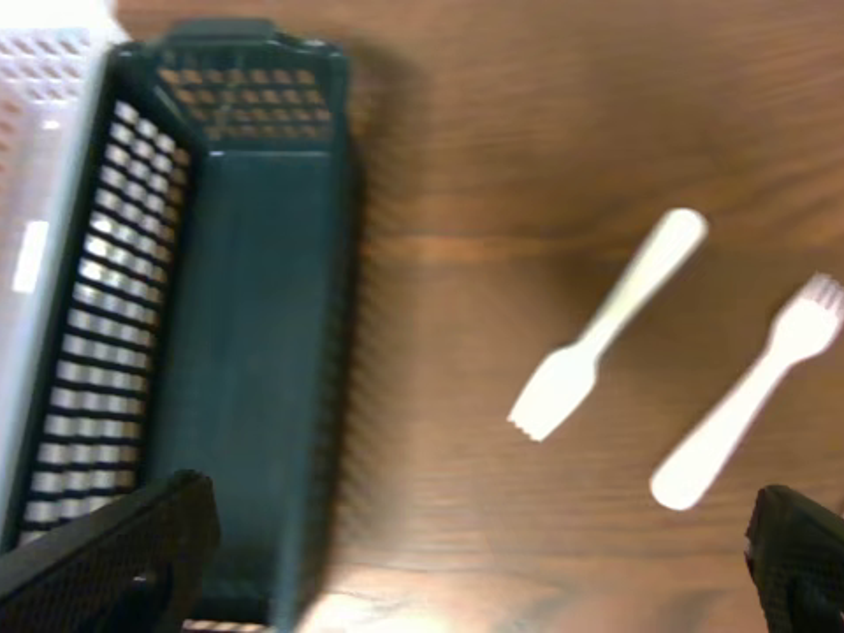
Determine whether the white fork at (813, 313) must move left or right to become horizontally centred in the image.
=> left
gripper goes 10 cm forward, fingertips short of the white fork at (813, 313)?
=> yes
